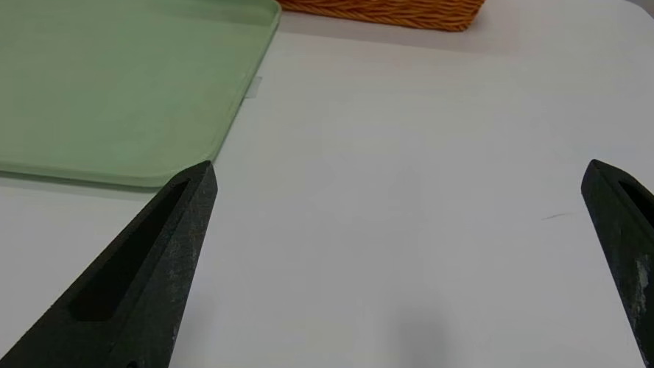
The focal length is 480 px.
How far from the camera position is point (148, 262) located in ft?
0.28

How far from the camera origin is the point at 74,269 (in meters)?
0.22

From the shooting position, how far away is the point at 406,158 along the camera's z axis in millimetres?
296

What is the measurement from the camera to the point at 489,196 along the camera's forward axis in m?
0.27

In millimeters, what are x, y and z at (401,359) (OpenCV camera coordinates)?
(31, 73, 194)

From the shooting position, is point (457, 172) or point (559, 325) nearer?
point (559, 325)

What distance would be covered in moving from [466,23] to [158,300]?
1.388 ft

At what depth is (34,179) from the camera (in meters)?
0.27

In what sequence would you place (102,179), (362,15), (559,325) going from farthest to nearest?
(362,15), (102,179), (559,325)

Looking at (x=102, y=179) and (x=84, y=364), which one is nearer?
(x=84, y=364)

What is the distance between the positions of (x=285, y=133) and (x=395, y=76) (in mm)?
115

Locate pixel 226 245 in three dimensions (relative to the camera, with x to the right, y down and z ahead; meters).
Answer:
(-0.049, 0.030, 0.237)

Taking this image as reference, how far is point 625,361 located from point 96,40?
1.325 feet

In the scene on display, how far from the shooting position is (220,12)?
0.44 m

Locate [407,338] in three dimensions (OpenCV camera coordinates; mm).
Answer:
(35, 66, 201)

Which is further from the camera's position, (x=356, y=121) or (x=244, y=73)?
(x=244, y=73)

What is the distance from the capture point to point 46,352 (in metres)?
0.07

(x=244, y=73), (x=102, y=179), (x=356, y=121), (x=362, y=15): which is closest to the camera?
(x=102, y=179)

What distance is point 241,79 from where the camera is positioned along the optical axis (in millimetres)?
352

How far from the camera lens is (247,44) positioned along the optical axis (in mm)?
394

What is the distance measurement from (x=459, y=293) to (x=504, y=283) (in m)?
0.02

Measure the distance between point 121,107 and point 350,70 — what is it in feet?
0.55

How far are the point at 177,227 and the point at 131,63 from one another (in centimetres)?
30.5
